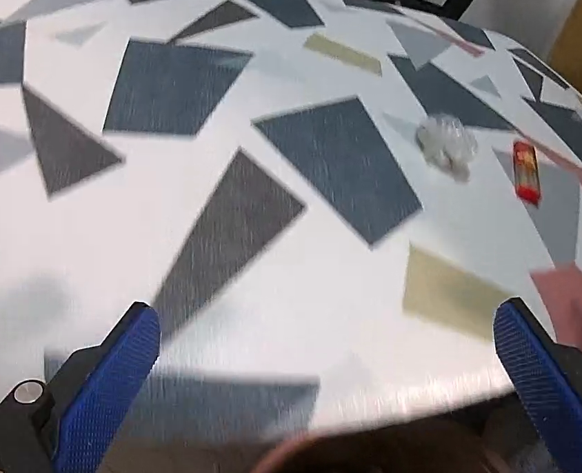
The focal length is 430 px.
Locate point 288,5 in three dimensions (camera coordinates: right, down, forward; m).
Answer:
(-0.007, -0.290, 0.482)

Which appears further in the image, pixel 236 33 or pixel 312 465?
pixel 312 465

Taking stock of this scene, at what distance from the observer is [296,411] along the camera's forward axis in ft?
0.566

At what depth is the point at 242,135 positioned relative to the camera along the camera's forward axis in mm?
280

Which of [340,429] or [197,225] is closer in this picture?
[340,429]

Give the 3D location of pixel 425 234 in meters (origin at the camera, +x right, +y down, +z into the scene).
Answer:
(0.083, 0.000, 0.254)

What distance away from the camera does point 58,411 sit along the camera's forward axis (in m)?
0.072

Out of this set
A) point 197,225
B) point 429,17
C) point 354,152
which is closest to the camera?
point 197,225

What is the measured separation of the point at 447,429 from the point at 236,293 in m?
0.248

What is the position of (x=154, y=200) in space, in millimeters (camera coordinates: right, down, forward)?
(-75, -19, 226)

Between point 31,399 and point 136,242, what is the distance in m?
0.139

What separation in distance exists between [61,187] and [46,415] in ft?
0.579

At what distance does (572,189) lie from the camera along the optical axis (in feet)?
1.091

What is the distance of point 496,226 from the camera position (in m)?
0.274

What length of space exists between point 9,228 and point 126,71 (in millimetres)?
173

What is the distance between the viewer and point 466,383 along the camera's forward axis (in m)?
0.195

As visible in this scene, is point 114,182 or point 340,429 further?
point 114,182

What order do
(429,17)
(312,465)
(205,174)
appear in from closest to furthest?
1. (205,174)
2. (312,465)
3. (429,17)

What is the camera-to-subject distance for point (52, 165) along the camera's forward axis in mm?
223

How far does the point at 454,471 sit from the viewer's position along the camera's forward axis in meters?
0.345

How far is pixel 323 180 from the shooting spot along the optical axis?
0.267 m

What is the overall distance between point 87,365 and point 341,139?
0.250 meters

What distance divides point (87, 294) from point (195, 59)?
23.8 cm
